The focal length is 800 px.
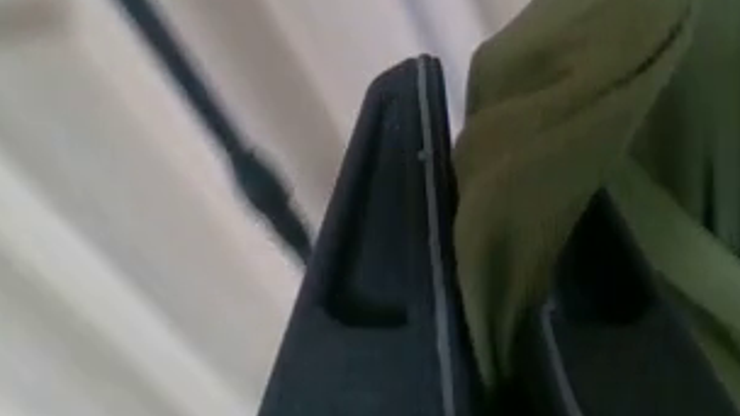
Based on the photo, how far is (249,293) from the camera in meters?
1.006

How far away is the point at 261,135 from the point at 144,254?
201 millimetres

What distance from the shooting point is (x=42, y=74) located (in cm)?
73.3

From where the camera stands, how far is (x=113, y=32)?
72.1 centimetres

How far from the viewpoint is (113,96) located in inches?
30.65

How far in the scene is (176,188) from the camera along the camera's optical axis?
34.34 inches

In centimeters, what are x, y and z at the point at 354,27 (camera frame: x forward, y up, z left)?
(74.9, 17.5, 1.4)

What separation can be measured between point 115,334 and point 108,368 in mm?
68

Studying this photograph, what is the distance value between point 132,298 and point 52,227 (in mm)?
137

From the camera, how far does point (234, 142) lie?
0.564 metres

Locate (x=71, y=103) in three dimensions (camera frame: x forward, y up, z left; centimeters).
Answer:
(76.2, 10.2, 28.5)

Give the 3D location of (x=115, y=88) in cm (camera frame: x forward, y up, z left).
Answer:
(77.4, 11.9, 24.7)

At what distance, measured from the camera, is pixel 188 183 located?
87.2 cm

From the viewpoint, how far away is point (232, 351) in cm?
104.5

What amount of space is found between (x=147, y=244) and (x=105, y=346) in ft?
0.645

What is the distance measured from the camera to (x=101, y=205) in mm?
837

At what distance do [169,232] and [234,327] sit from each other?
0.184 metres
